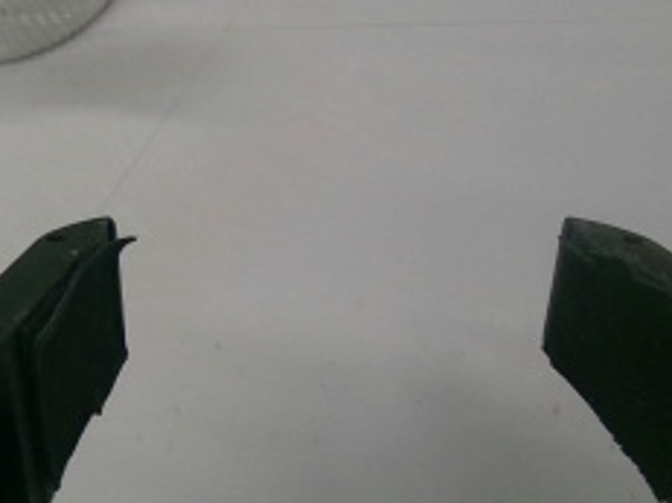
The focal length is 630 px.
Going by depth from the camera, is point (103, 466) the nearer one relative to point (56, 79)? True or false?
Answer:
True
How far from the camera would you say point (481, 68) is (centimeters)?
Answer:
26.0 centimetres
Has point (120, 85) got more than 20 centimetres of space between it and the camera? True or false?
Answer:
True
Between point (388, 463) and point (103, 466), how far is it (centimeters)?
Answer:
8.0 centimetres
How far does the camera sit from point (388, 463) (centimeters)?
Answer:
16.4 centimetres
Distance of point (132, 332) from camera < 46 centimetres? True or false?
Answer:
True
